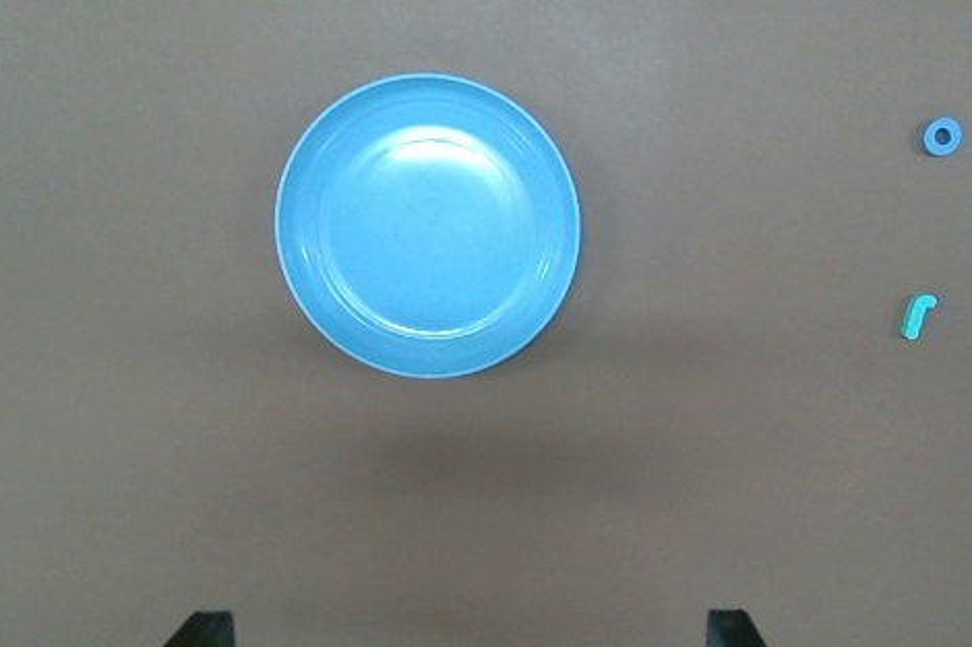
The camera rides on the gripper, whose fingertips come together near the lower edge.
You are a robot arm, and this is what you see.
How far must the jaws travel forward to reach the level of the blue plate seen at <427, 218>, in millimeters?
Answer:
378 mm
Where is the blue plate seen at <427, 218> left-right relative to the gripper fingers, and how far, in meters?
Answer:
left 0.054 m
